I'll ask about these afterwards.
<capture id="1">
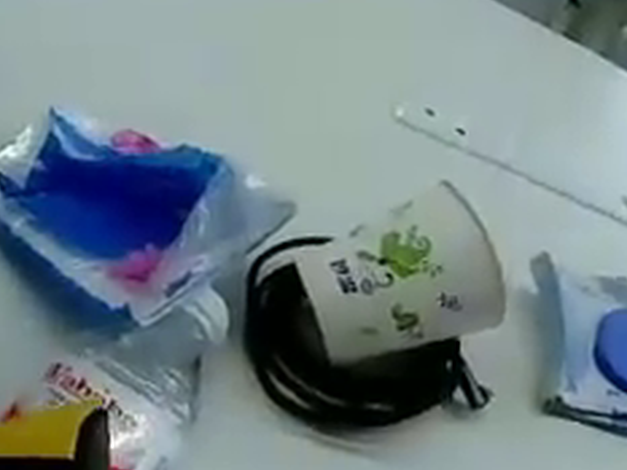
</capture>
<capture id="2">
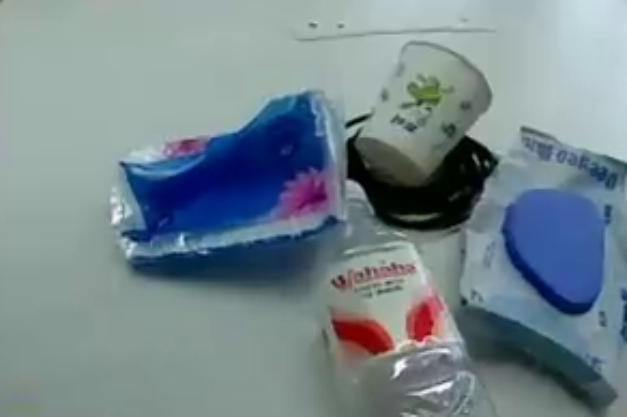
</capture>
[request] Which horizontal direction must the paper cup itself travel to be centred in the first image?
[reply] left
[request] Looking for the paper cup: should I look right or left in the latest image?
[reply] right
